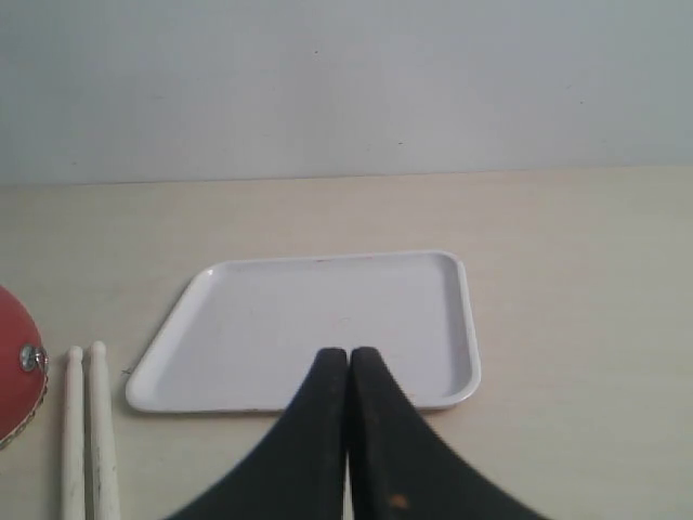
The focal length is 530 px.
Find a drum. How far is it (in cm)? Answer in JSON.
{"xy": [23, 354], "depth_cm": 39.3}
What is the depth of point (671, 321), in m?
0.40
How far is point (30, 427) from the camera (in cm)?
39.5
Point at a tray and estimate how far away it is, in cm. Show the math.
Location: (239, 340)
Edges: (157, 334), (473, 328)
Size in the image = sqrt((473 - 157)^2 + (334 - 328)^2) = 316 px
Actual size: about 26.2 cm
Depth = focal length * actual size / size in the image = 530 * 26.2 / 316 = 43.9 cm
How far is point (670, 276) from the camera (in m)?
0.45
